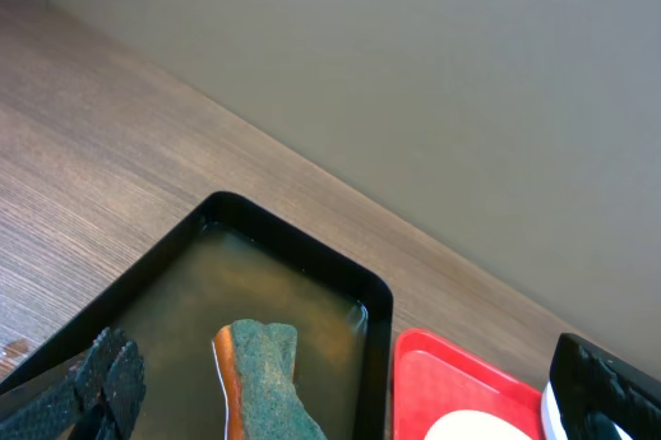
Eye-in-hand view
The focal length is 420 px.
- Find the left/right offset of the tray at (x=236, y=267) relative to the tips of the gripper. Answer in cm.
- left: 9.6 centimeters
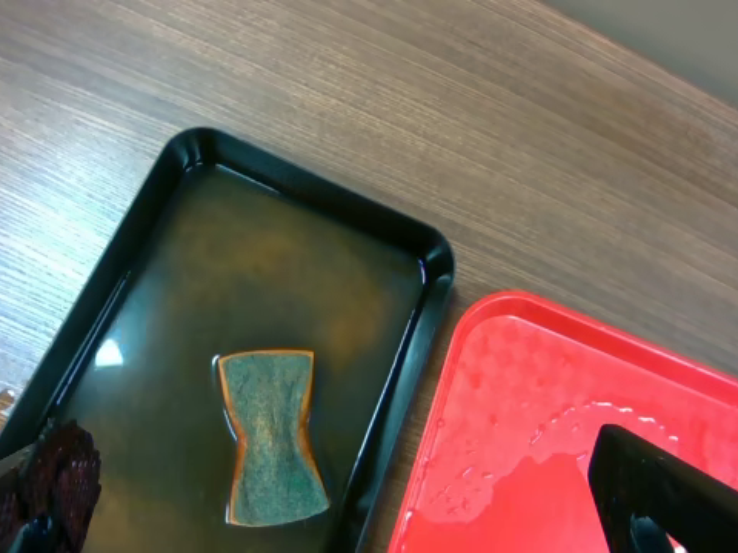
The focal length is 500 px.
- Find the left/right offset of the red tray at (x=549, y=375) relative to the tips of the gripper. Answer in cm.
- right: 14.1 centimeters
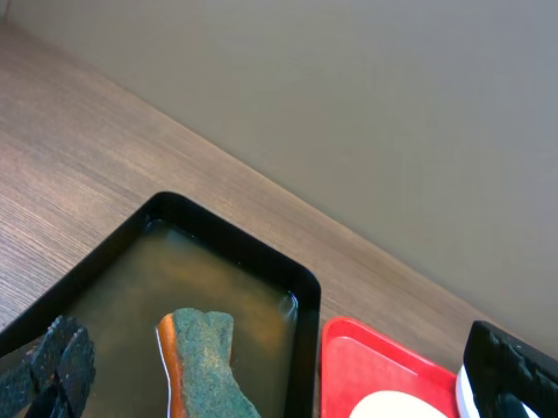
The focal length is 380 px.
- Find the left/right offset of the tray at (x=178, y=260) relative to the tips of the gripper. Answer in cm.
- left: 9.6 centimeters
